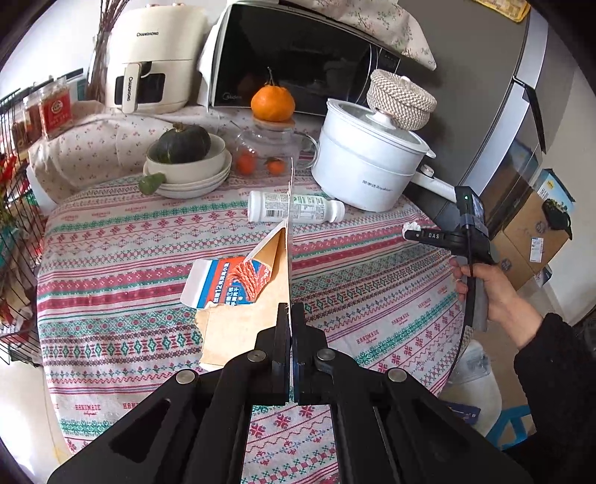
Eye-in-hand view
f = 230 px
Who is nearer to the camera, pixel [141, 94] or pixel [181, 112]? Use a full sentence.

Pixel [141, 94] and pixel [181, 112] differ in depth, and the closer of them is pixel [141, 94].

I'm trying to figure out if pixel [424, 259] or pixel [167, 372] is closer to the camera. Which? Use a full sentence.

Between pixel [424, 259] and pixel [167, 372], the one closer to the camera is pixel [167, 372].

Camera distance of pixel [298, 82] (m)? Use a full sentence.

The camera sees pixel [298, 82] at a depth of 0.409 metres.

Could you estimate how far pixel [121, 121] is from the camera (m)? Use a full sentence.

Judging by eye, pixel [121, 121] is 0.332 metres from the camera.

